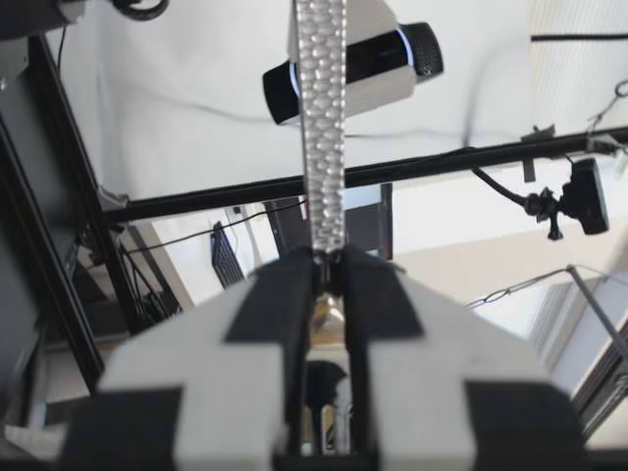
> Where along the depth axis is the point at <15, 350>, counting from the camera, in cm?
Roughly 53.1 centimetres from the viewpoint.
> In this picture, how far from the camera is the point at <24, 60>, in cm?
I'd say 59.3 centimetres.
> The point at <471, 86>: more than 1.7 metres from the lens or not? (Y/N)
N.
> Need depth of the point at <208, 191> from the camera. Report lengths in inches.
It's 31.2 inches away.
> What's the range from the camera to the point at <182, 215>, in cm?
That's 79.0 centimetres.
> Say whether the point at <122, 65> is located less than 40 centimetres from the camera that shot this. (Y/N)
N.
